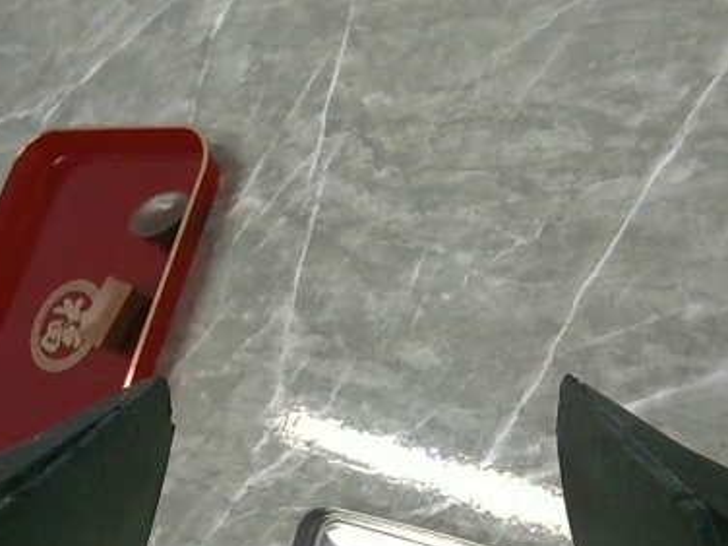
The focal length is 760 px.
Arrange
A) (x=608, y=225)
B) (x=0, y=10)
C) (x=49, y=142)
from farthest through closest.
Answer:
1. (x=0, y=10)
2. (x=49, y=142)
3. (x=608, y=225)

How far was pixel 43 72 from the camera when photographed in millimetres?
561

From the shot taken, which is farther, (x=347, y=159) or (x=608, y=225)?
(x=347, y=159)

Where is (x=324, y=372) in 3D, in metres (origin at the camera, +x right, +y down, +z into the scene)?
(-0.018, 0.046, 0.350)

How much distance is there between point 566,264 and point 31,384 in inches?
12.01

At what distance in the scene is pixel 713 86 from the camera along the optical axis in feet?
1.049

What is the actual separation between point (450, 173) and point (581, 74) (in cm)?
7.5

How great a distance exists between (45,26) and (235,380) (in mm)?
368

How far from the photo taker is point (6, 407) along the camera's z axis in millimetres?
436

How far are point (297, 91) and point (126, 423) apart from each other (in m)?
0.334

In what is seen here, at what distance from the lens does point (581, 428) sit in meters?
0.125

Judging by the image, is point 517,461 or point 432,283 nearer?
point 517,461

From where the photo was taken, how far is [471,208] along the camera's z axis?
1.148 ft

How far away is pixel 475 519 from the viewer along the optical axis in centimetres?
29.2

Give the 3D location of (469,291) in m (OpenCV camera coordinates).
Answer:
(0.046, 0.008, 0.333)

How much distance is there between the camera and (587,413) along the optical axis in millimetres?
122

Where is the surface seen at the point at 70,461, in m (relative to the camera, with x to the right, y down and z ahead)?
(-0.039, 0.025, 0.102)

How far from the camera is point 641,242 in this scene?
0.306 meters

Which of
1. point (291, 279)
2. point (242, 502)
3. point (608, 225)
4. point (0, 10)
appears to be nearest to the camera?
point (608, 225)

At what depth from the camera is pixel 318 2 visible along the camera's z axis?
45.4 centimetres

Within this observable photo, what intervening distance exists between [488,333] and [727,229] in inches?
4.04

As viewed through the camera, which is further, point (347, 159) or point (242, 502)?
point (347, 159)

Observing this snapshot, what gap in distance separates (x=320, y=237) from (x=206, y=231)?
0.075 metres
